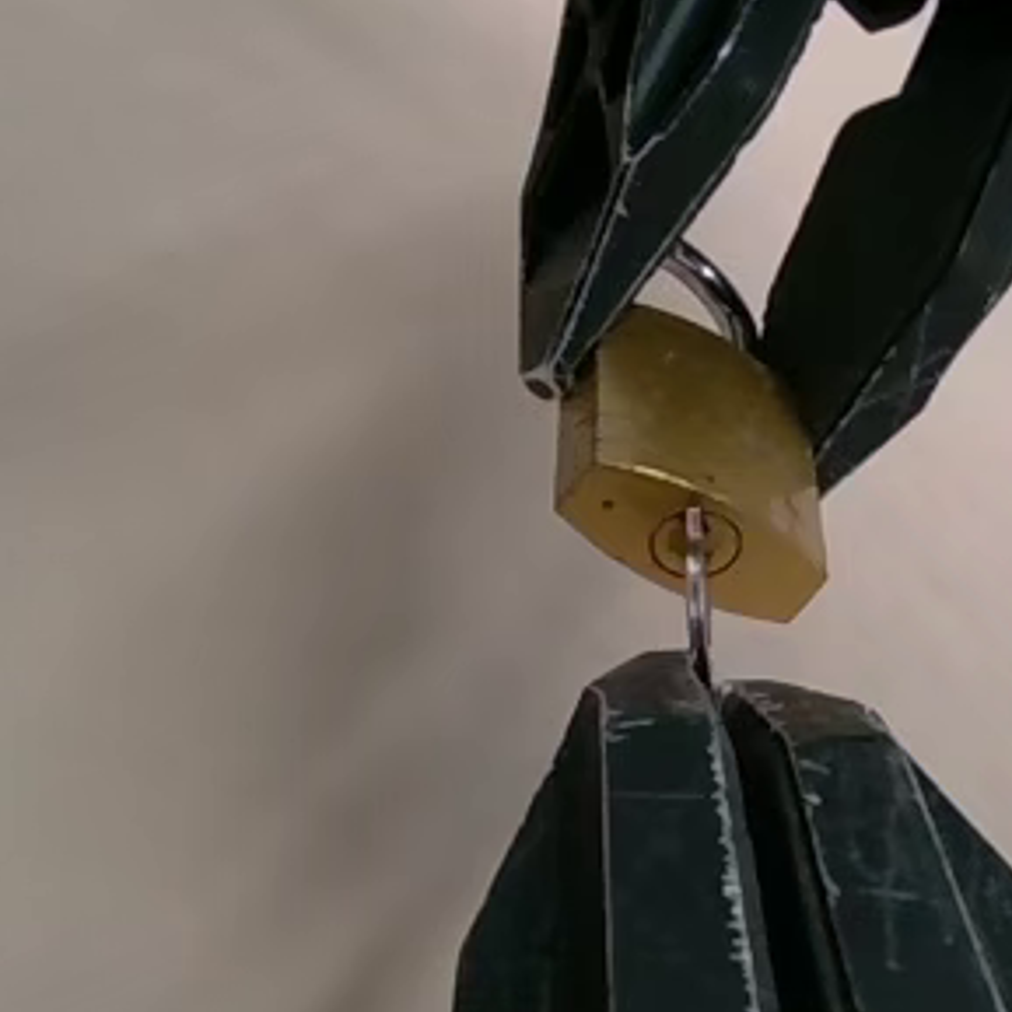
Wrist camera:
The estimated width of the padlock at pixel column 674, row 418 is 2.7 centimetres.
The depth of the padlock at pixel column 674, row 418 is 12.8 centimetres.
